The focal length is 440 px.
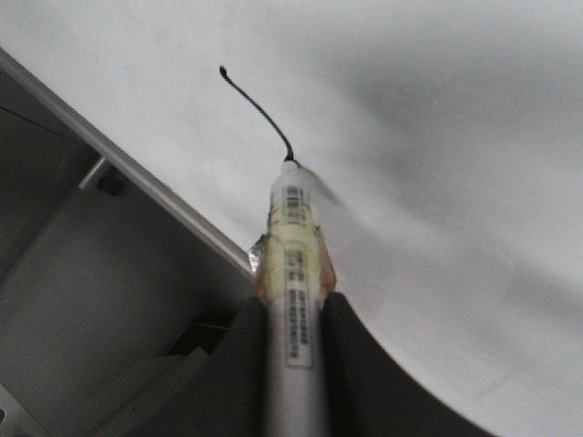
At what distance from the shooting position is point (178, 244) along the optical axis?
48.27 inches

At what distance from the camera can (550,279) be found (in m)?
0.133

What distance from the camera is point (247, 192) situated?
0.739ft

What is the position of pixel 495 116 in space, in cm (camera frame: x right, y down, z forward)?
(5.0, -2.3, 11.3)

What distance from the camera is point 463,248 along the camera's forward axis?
0.490ft

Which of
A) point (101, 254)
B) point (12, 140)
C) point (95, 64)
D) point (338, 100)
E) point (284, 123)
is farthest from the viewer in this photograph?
point (101, 254)

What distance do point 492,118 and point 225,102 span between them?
112mm

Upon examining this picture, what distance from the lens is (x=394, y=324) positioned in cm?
20.9

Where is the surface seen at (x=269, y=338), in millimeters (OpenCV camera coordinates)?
(-6, 30, 102)

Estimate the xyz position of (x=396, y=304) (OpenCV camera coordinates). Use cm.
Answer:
(4.5, 4.2, 19.8)

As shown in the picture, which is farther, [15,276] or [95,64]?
[15,276]

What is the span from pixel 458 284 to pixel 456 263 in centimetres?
1.1

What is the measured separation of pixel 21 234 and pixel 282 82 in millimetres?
1356

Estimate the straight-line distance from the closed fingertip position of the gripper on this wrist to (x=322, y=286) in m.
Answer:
0.014

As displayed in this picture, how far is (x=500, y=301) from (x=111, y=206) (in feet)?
4.202

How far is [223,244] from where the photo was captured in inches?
10.93

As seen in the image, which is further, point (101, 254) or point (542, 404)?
point (101, 254)

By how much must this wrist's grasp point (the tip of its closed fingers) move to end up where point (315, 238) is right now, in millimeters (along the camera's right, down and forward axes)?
(6, -23, 20)

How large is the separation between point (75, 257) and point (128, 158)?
1.125m

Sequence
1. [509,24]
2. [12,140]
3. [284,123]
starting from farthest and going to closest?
[12,140], [284,123], [509,24]

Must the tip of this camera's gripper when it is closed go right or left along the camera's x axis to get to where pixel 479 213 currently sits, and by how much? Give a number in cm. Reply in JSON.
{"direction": "right", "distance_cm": 5.5}

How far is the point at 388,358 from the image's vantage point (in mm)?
84

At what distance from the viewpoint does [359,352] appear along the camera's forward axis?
8.5cm

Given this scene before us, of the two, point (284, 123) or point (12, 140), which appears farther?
point (12, 140)

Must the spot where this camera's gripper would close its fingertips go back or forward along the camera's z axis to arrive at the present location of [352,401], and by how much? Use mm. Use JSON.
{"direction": "back", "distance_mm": 47}

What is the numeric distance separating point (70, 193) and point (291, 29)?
52.74 inches

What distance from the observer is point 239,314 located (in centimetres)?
10.2
